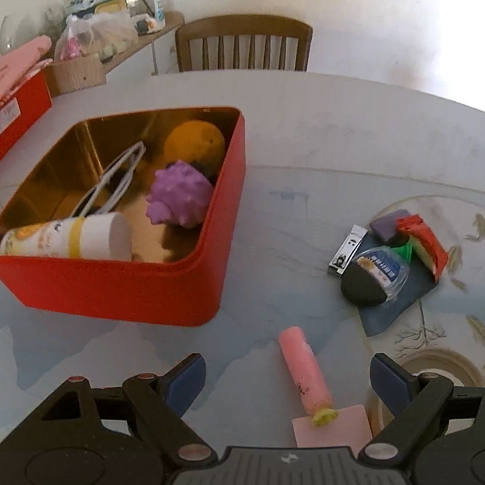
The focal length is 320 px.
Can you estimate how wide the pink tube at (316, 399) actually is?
1.6 cm

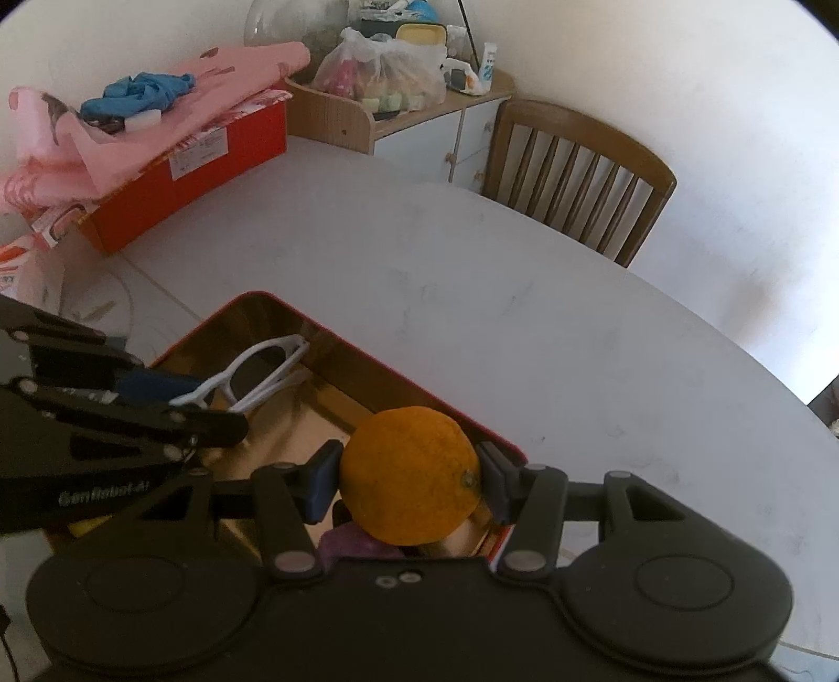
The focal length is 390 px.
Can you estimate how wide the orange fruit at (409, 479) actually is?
4.5 cm

